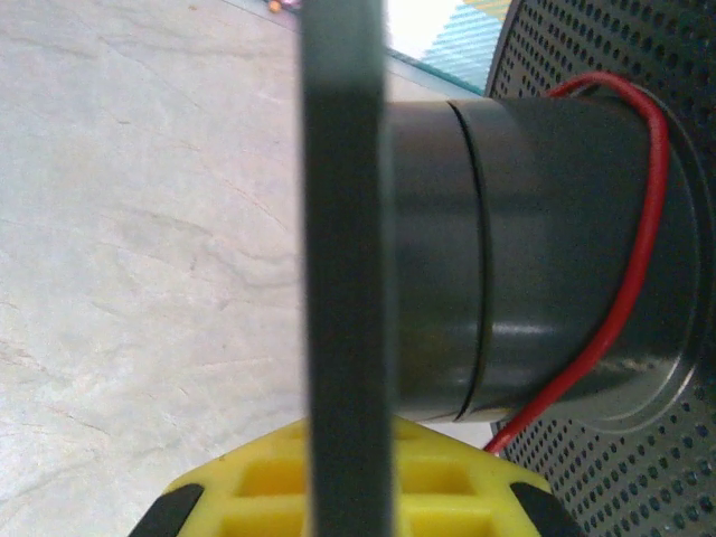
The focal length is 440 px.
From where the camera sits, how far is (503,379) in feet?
0.284

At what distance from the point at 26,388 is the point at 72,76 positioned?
9.96 inches

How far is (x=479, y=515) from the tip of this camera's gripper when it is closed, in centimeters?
3.8

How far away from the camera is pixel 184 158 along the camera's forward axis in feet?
1.248

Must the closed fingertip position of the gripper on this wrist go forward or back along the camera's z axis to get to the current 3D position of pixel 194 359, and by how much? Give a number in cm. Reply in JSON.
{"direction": "forward", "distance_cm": 25.8}

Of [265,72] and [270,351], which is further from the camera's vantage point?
[265,72]

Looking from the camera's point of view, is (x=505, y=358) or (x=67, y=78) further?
(x=67, y=78)

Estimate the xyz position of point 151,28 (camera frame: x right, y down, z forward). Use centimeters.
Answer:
(-18.2, -21.9, 39.5)

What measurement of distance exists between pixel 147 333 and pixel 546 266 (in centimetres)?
33.2

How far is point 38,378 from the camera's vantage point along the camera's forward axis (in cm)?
31.5

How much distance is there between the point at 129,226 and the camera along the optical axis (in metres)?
0.355

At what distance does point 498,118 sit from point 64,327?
0.350 metres

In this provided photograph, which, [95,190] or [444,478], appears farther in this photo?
[95,190]

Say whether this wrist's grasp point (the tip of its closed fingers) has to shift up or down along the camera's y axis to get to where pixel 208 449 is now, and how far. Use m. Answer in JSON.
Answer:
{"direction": "down", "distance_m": 0.105}

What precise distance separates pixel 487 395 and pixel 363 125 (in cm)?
6.8

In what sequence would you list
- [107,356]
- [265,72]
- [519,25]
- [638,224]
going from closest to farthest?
[638,224] → [519,25] → [107,356] → [265,72]

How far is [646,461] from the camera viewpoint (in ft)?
0.311

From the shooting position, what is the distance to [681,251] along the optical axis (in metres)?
0.082

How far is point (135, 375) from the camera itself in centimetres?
33.5

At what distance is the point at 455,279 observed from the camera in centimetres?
8.0

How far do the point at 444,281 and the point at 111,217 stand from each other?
0.347 metres

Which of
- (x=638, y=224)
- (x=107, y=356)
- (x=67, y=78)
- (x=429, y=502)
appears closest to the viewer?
(x=429, y=502)

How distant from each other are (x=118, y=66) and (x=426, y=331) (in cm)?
41.3

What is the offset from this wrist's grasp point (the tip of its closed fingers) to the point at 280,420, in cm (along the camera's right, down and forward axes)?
(-6.0, 8.9, 26.9)

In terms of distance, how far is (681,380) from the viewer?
8.6 centimetres

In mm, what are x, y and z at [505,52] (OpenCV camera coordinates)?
(58, -82, 164)

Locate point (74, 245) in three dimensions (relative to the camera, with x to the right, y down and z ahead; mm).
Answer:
(-216, -19, 340)
